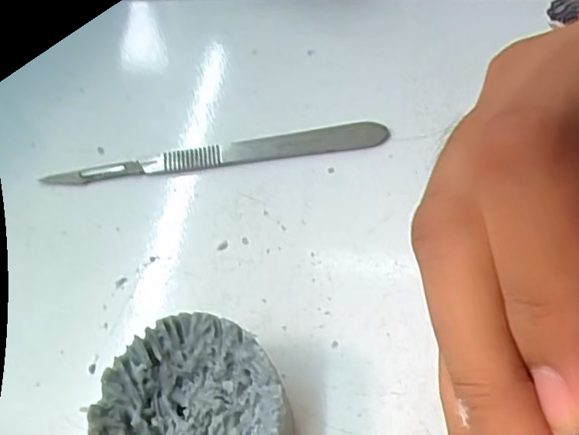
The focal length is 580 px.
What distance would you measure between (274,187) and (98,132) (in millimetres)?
565

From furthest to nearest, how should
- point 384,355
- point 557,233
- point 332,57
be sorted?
point 332,57, point 384,355, point 557,233

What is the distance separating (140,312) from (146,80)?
505mm

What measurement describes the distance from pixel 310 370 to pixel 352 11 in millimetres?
203

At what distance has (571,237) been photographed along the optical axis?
0.08m

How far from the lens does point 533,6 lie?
29.6cm

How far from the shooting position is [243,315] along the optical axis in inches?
7.68

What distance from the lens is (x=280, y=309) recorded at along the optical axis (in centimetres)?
19.7

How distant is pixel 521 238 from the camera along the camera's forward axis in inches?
3.27

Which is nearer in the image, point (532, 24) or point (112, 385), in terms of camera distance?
point (112, 385)

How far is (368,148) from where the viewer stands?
0.24 meters

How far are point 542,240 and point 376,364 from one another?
111mm

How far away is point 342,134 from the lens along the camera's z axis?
239mm

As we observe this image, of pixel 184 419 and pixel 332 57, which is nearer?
pixel 184 419

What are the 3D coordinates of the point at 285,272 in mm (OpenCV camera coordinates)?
(-1, 19, 205)

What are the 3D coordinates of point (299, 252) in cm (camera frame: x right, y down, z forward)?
(0.4, 1.3, 20.9)

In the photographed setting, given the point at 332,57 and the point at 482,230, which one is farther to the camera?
the point at 332,57

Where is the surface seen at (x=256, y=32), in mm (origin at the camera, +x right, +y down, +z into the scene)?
(-20, -109, 341)

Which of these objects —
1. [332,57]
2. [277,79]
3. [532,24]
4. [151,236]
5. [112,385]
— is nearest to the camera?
[112,385]

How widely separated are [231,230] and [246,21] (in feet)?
0.54

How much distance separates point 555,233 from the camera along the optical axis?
0.265 feet

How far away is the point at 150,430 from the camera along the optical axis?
161 mm

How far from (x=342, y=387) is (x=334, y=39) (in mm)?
217
